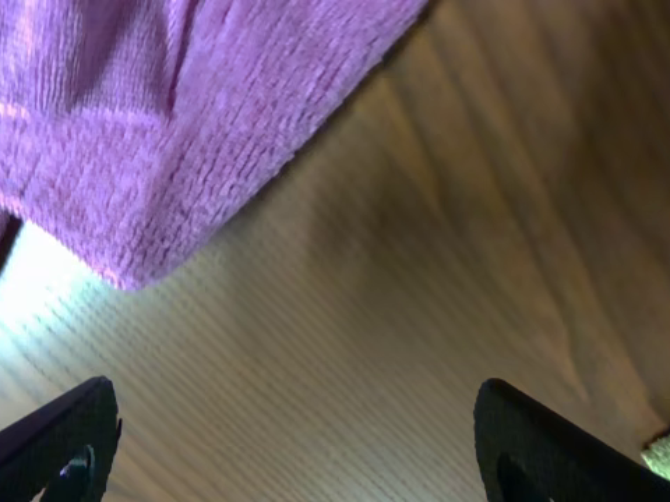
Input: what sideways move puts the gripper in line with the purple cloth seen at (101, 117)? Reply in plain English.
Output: The side-to-side move that centers the gripper on the purple cloth seen at (101, 117) is 2.2 in to the left.
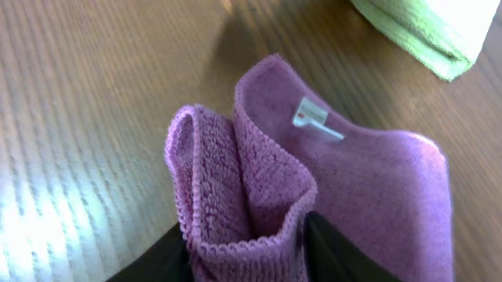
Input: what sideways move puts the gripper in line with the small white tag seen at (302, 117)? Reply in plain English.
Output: The side-to-side move that centers the gripper on the small white tag seen at (302, 117) is 1.3 in to the right.
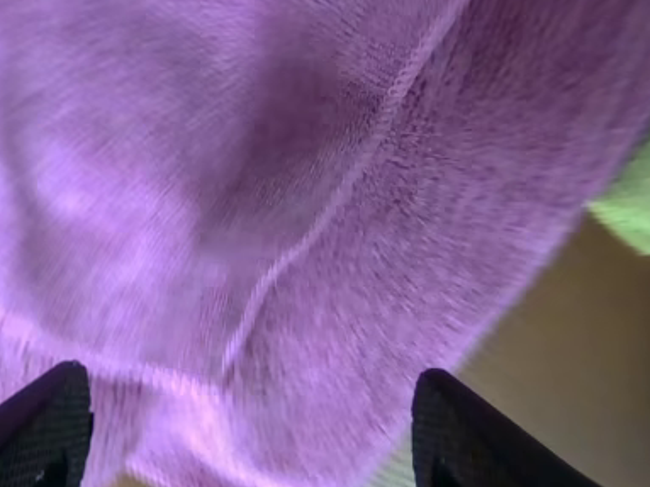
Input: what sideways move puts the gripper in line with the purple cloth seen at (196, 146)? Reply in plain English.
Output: The side-to-side move that centers the gripper on the purple cloth seen at (196, 146) is 0.6 in to the left.
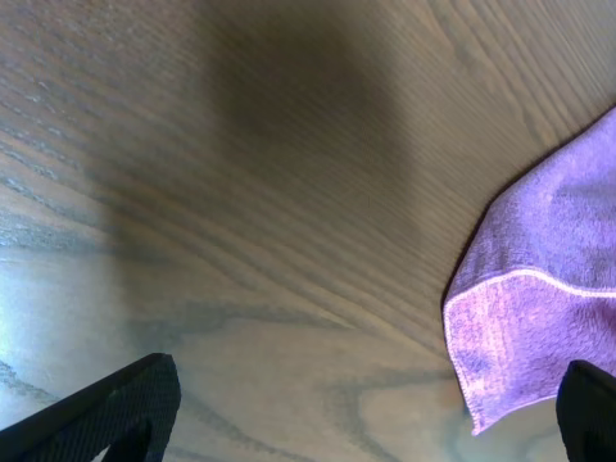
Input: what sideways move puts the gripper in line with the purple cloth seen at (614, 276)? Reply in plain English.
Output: The side-to-side move that centers the gripper on the purple cloth seen at (614, 276) is 7.5 in to the right.
